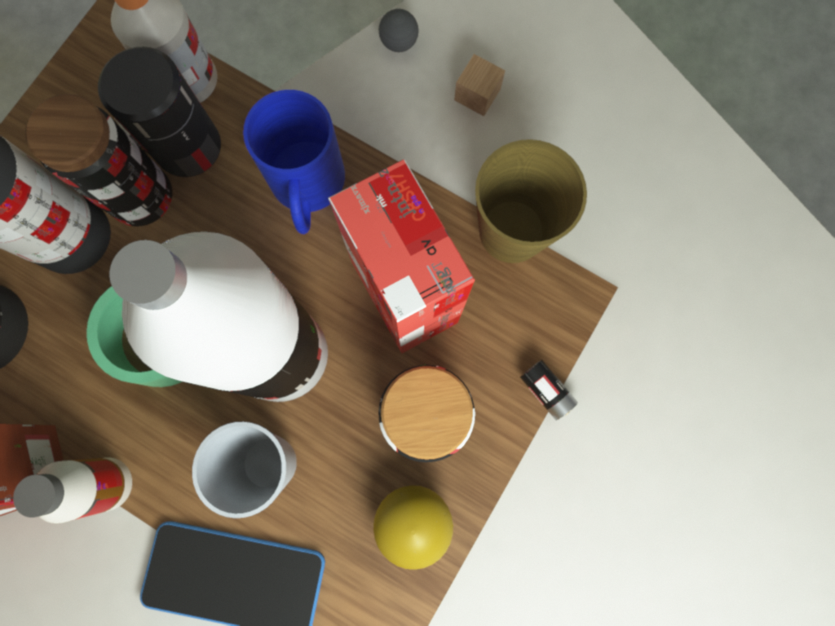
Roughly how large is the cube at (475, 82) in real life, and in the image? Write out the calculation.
True size: about 3.9 cm
Endpoints: (461, 75), (496, 94)
Size in pixels = sqrt((496 - 461)^2 + (94 - 75)^2) = 40 px
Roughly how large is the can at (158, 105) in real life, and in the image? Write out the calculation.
True size: about 12.7 cm
Endpoints: (113, 57), (213, 163)
Size in pixels = sqrt((213 - 113)^2 + (163 - 57)^2) = 146 px
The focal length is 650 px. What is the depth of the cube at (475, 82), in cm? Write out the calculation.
Depth = focal length * true size / size in pixels = 650 * 3.9 / 40 = 63.4 cm
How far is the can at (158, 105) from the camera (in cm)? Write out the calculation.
Depth = focal length * true size / size in pixels = 650 * 12.7 / 146 = 56.5 cm
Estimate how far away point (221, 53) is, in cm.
155.4
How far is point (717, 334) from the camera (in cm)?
61.0
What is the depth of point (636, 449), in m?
0.59
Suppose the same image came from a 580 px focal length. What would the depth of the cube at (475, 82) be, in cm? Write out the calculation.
Depth = focal length * true size / size in pixels = 580 * 3.9 / 40 = 56.5 cm
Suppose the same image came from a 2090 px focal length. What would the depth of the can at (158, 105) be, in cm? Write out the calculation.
Depth = focal length * true size / size in pixels = 2090 * 12.7 / 146 = 181.8 cm
